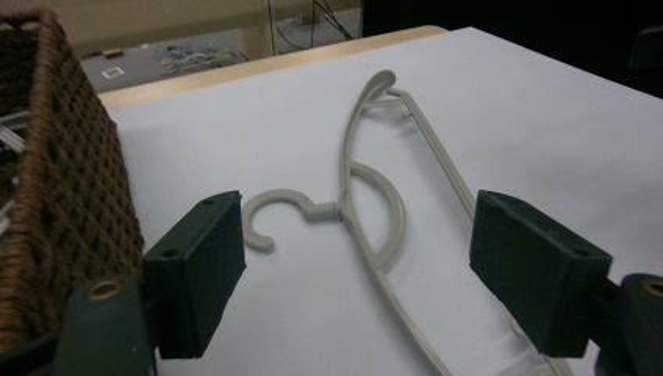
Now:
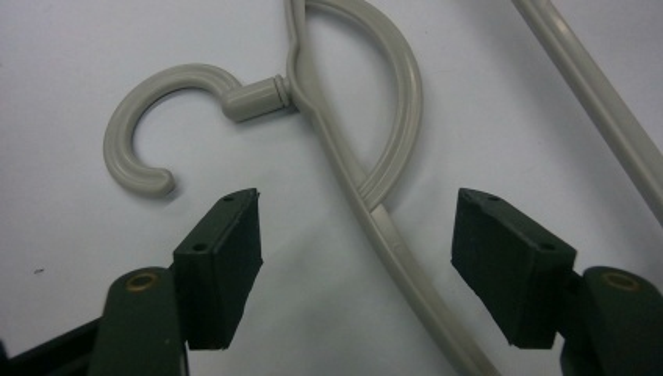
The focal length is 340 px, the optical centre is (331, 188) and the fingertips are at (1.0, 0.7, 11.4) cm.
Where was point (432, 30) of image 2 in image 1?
[414, 192]
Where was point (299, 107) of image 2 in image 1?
[343, 218]
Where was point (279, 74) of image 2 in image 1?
[334, 201]
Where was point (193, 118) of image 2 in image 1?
[285, 216]
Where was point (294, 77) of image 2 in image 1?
[342, 203]
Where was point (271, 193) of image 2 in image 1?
[323, 259]
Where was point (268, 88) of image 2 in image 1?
[328, 207]
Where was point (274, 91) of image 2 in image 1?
[331, 209]
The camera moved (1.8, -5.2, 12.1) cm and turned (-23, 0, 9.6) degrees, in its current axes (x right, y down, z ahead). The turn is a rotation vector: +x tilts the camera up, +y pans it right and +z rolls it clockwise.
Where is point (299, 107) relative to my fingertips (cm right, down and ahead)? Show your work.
Match in image 1: (343, 218)
Lens distortion: small
Without the rotation = (343, 218) rotated by (23, 0, -9.6) degrees = (337, 76)
Disparity in x = 337 - 299 = 38 px
Pixels from centre = 337 - 331 = 6 px
Depth = (focal length * move right - pixels from centre * move ahead) / disparity = (340 * 1.8 - 6 * 12.1) / 38 = (612 - 72.6) / 38 = 539.4 / 38 = 14.2 cm
Right of the camera = (x - centre x) * depth / focal length = (299 - 331) * 14.2 / 340 = -1.3 cm
Down from the camera = (y - centre y) * depth / focal length = (107 - 188) * 14.2 / 340 = -3.4 cm
From the fingertips = (right, down, depth) - fingertips = (-1.3, -3.4, 14.2) - (1.0, 0.7, 11.4) = (-2.3, -4.1, 2.8) cm
Is that point where the fingertips would close? no
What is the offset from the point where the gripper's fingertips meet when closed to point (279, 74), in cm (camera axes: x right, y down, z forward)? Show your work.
Match in image 1: (334, 201)
Lens distortion: small
Without the rotation = (334, 201) rotated by (23, 0, -9.6) degrees = (324, 59)
Disparity in x = 324 - 279 = 45 px
Pixels from centre = 324 - 331 = -7 px
Depth = (focal length * move right - pixels from centre * move ahead) / disparity = (340 * 1.8 - (-7) * 12.1) / 45 = (612 - (-84.7)) / 45 = 696.7 / 45 = 15.5 cm
Right of the camera = (x - centre x) * depth / focal length = (279 - 331) * 15.5 / 340 = -2.4 cm
Down from the camera = (y - centre y) * depth / focal length = (74 - 188) * 15.5 / 340 = -5.2 cm
From the fingertips = (right, down, depth) - fingertips = (-2.4, -5.2, 15.5) - (1.0, 0.7, 11.4) = (-3.4, -5.9, 4.1) cm
Is that point where the fingertips would close? no
